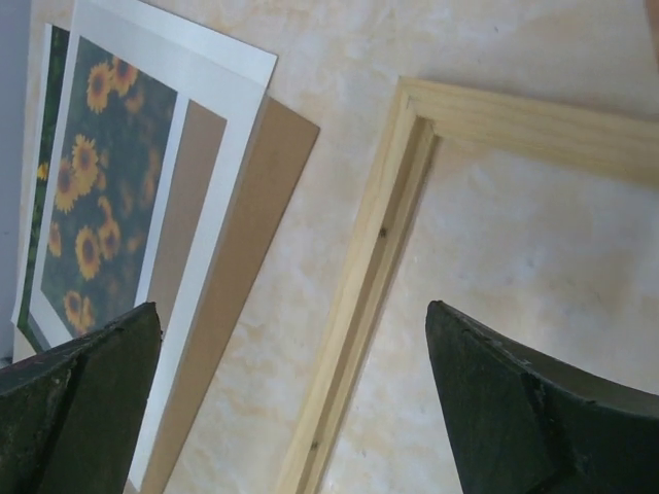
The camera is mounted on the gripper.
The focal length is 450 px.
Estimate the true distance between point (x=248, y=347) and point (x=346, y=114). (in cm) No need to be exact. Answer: Roughly 16 cm.
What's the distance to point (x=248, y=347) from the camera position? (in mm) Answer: About 300 mm.
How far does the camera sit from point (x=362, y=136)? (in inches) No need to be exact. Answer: Point (x=362, y=136) sits about 9 in away.
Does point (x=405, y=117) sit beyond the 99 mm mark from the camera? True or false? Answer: True
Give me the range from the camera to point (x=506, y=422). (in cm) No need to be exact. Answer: The depth is 9 cm.
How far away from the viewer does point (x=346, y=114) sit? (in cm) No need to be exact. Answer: About 24 cm.
